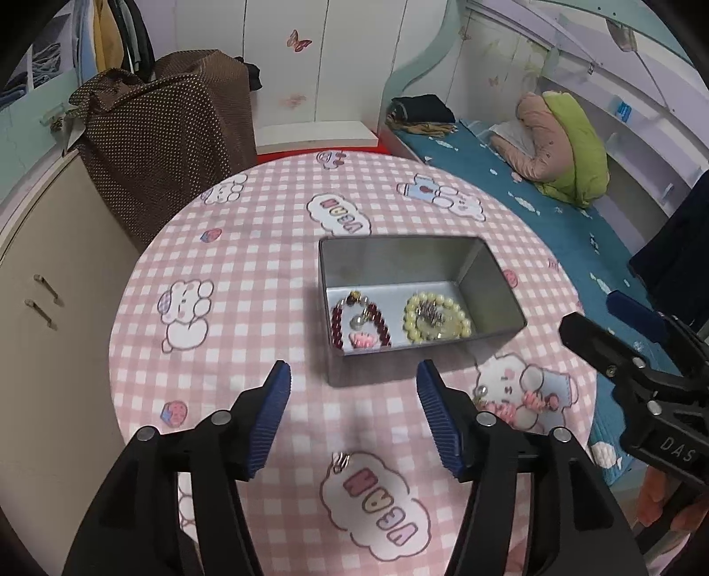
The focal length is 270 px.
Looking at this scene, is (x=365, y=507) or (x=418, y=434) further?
(x=418, y=434)

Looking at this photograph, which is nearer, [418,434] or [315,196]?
[418,434]

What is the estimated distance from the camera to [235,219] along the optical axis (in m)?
0.30

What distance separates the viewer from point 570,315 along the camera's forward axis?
0.10m

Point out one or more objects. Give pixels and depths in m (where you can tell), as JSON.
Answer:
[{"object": "pale yellow bead bracelet", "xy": [437, 317]}, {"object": "dark red bead bracelet", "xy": [341, 324]}, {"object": "cupboard", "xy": [49, 288]}, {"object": "pink charm bracelet", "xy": [534, 401]}, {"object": "grey metal tin", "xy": [492, 274], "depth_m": 0.214}]

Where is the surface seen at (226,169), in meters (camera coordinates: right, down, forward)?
(-0.385, -0.380, 0.684)

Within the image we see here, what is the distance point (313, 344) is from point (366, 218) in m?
0.18

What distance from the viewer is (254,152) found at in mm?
1020

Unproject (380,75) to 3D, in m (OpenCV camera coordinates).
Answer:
(0.134, -1.234, 1.160)

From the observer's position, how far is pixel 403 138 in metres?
1.21

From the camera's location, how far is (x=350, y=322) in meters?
0.24

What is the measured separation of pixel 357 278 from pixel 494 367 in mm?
153

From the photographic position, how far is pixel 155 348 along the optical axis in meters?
0.20

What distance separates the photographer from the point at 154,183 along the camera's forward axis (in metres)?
0.64

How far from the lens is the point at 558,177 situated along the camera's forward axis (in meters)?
1.01

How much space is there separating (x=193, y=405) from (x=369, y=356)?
148 millimetres

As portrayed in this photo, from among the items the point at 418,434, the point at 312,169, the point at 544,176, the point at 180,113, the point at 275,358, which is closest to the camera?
the point at 418,434

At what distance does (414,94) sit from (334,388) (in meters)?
1.70
